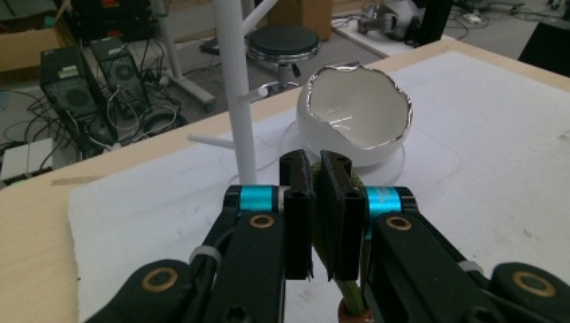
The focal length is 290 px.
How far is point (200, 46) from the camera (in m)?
2.301
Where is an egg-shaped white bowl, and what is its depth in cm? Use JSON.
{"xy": [352, 104], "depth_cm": 39.0}
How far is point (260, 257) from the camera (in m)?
0.058
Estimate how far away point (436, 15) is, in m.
1.348
